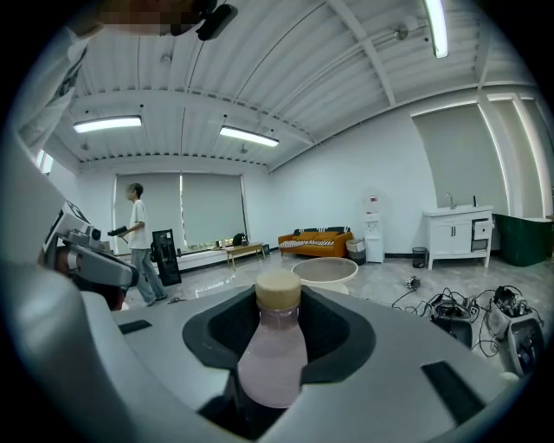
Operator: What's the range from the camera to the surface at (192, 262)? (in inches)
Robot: 111.0 inches
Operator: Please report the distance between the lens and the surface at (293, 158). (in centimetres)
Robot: 365.5 centimetres
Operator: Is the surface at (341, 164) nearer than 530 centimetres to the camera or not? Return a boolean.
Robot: true
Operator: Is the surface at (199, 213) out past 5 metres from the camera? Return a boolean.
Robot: false
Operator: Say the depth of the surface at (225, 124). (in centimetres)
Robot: 206.5 centimetres
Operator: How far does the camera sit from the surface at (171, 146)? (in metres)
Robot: 2.237 metres
